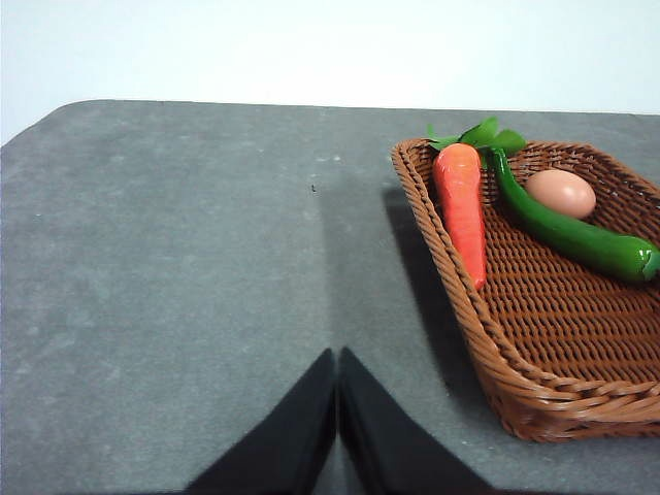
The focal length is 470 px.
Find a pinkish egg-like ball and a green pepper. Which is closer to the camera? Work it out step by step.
Pinkish egg-like ball: at (559, 191), depth ≈ 39.5 cm
Green pepper: at (571, 231), depth ≈ 35.6 cm
Comparison: 35.6 < 39.5
Closer: green pepper
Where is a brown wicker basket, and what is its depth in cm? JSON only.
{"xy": [536, 341], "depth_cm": 29.2}
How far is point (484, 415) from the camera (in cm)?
25.7
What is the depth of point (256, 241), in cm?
39.4
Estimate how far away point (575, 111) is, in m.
0.766
